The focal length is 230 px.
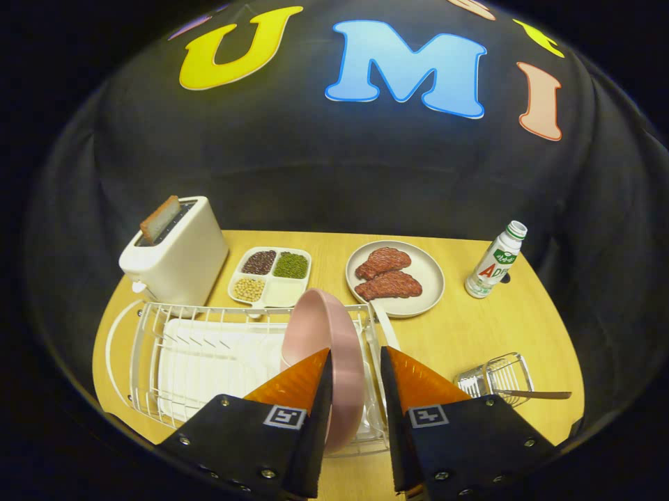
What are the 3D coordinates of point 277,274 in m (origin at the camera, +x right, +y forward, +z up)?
(-0.118, 0.460, -0.056)

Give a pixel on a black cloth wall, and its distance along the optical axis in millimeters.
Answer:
[356,174], 516 millimeters

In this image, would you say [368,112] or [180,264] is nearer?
[180,264]

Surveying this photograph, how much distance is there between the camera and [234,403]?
2.49 inches

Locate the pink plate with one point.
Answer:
(346,349)

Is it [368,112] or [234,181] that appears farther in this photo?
[234,181]

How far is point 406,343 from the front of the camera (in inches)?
13.72

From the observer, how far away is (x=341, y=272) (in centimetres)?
48.9

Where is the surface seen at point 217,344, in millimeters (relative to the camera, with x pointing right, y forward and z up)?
(-208, 327, -182)

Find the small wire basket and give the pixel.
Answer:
(495, 375)

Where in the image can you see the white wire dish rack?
(189, 355)

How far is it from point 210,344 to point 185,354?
0.199 ft

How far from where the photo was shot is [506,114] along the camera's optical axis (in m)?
0.332

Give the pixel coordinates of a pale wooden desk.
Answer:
(467, 334)

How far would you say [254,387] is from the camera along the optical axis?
0.897 feet

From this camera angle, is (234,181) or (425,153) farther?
(234,181)

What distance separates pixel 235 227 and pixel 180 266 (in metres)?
0.323

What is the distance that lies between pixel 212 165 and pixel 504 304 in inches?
31.73

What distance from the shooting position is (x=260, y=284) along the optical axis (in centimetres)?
43.9

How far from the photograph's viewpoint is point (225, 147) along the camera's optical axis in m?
0.461

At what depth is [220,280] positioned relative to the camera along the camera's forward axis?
18.42 inches

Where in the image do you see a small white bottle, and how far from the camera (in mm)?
[495, 261], 345 mm

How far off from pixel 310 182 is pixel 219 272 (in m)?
0.327
